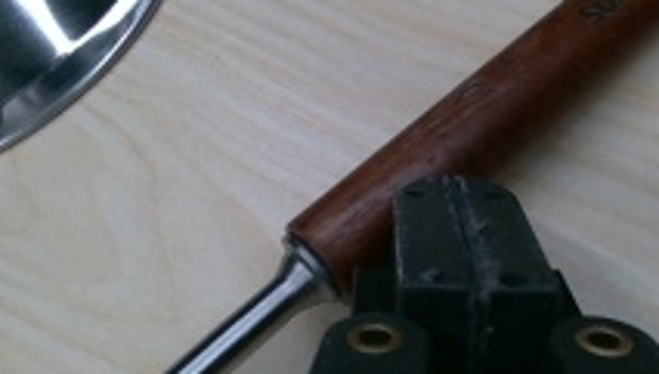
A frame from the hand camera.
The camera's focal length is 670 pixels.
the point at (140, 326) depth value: 13cm
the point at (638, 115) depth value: 13cm
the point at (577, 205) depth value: 13cm
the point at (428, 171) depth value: 10cm
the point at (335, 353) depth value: 7cm
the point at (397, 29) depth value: 15cm
